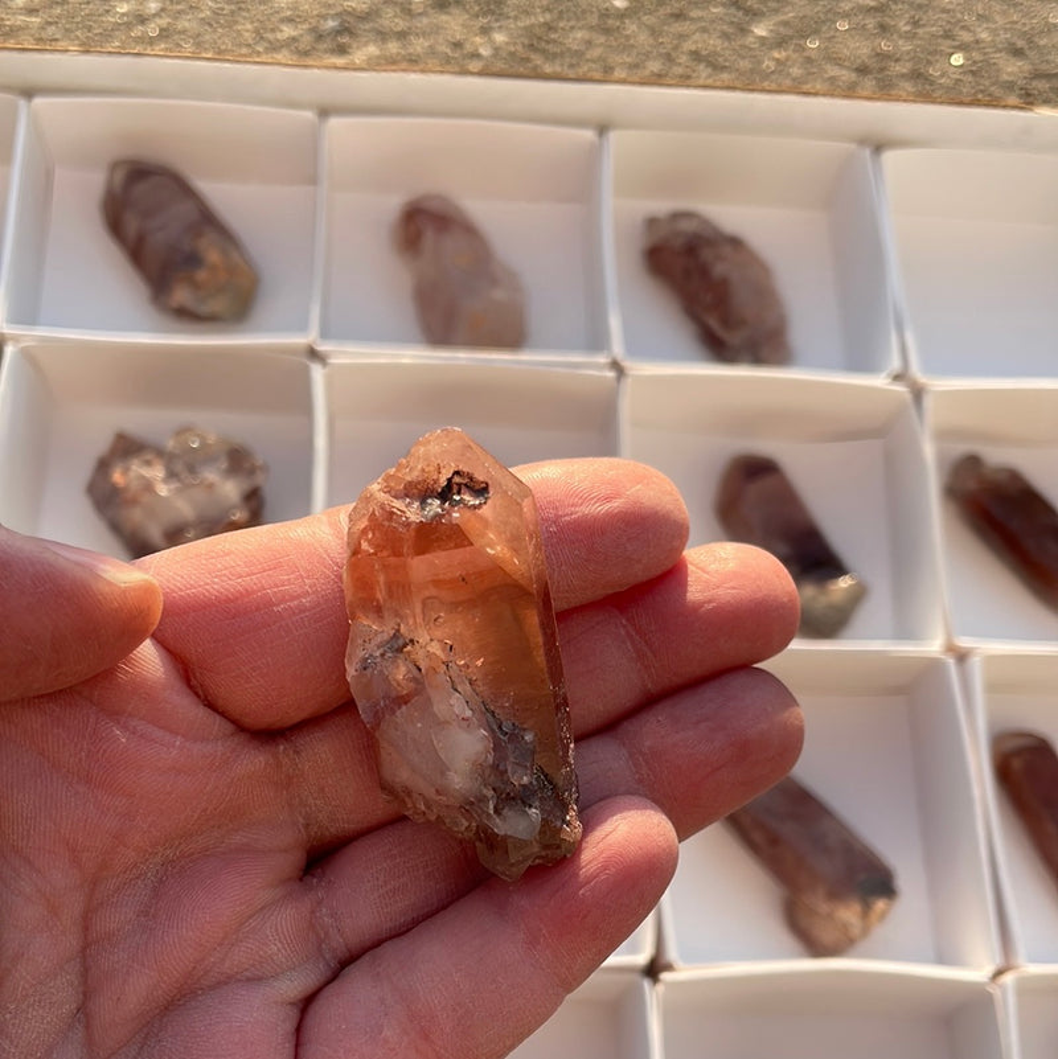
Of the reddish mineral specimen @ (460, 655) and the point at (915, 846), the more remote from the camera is the point at (915, 846).
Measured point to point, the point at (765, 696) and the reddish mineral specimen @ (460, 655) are 49 millimeters apart.
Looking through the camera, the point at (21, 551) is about 209 millimeters away.
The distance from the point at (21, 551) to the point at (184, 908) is 50 millimeters.
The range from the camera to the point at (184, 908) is 221 millimeters.
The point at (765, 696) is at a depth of 246 millimeters.
